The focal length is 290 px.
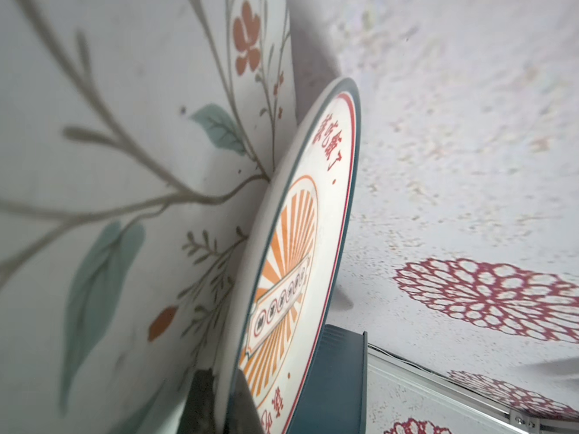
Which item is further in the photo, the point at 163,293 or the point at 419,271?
the point at 419,271

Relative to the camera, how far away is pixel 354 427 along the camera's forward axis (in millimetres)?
251

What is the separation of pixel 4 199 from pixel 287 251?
0.382 feet

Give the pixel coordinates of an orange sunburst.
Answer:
(295, 240)

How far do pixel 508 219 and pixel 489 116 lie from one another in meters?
0.092

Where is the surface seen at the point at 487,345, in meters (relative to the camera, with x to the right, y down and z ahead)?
(0.256, 0.163, 0.468)

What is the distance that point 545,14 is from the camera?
133mm

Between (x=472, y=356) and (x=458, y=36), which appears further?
(x=472, y=356)

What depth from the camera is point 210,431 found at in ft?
0.210

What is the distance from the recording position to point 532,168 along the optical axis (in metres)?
0.195

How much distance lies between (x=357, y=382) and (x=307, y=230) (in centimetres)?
22.3

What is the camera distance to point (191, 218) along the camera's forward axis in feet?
0.227

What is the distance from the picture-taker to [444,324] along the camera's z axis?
463mm

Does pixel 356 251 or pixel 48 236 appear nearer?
pixel 48 236

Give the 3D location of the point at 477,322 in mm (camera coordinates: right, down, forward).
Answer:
(218, 120, 416)

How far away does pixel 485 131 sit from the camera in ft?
0.597

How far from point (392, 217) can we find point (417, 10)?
6.48 inches

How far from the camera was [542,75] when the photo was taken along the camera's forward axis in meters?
0.152
